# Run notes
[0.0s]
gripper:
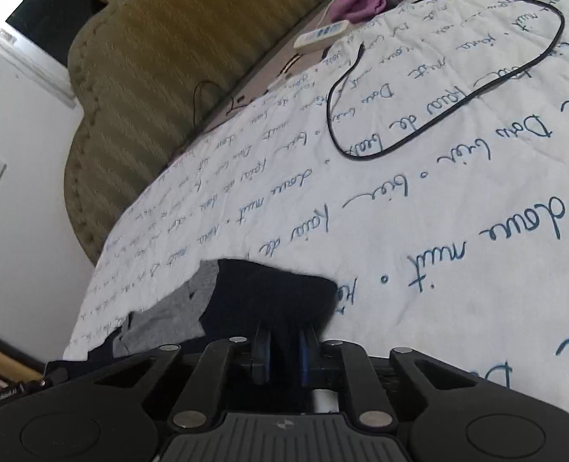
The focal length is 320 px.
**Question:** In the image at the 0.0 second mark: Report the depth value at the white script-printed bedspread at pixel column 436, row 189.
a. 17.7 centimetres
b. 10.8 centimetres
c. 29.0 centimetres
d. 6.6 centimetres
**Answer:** a. 17.7 centimetres

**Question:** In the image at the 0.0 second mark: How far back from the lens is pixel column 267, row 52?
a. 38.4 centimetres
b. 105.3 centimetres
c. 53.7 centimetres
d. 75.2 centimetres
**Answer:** b. 105.3 centimetres

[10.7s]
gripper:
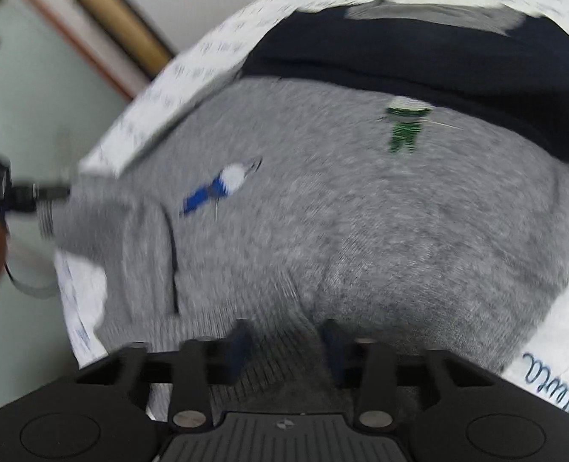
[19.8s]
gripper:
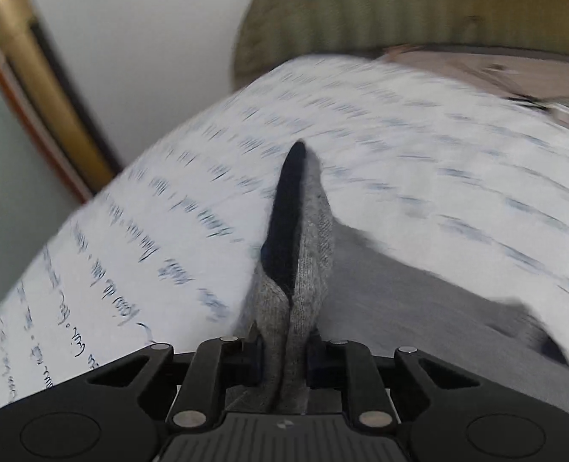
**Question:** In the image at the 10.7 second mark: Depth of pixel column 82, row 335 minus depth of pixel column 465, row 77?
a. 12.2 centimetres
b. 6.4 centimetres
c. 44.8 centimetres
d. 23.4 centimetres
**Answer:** b. 6.4 centimetres

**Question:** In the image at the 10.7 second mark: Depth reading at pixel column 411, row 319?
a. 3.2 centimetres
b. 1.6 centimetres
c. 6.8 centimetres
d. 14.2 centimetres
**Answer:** d. 14.2 centimetres

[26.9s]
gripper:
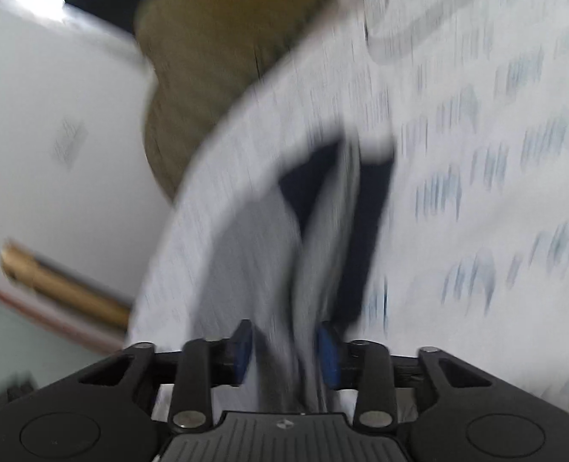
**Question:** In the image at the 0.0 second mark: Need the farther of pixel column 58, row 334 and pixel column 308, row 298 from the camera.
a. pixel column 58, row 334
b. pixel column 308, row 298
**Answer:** a. pixel column 58, row 334

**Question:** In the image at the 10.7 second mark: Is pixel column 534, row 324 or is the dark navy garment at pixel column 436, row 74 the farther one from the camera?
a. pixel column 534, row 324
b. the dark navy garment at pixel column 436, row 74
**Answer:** b. the dark navy garment at pixel column 436, row 74

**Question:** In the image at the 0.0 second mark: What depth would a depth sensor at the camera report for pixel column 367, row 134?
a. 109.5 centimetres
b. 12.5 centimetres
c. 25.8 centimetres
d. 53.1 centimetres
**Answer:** c. 25.8 centimetres

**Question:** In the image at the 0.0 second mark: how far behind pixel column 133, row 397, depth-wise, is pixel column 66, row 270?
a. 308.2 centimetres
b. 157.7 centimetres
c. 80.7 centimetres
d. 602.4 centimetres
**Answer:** c. 80.7 centimetres

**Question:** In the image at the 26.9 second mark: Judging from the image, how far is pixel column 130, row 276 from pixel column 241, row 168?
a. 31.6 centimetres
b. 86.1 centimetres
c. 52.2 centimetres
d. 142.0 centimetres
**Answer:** b. 86.1 centimetres

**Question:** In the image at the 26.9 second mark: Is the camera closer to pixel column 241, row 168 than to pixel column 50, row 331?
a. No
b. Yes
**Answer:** b. Yes

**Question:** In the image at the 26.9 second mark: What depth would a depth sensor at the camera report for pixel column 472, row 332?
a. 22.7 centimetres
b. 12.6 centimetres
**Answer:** b. 12.6 centimetres

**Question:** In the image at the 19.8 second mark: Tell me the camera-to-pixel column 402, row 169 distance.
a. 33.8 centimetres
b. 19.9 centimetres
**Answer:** a. 33.8 centimetres

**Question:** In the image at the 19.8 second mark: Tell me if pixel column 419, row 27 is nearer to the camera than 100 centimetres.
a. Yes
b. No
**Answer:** a. Yes

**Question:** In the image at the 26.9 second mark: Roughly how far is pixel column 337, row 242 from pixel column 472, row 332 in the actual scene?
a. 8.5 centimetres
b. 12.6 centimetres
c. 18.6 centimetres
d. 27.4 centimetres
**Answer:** a. 8.5 centimetres

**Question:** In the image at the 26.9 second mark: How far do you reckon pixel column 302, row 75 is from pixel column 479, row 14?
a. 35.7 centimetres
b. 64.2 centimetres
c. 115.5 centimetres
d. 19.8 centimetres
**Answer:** a. 35.7 centimetres

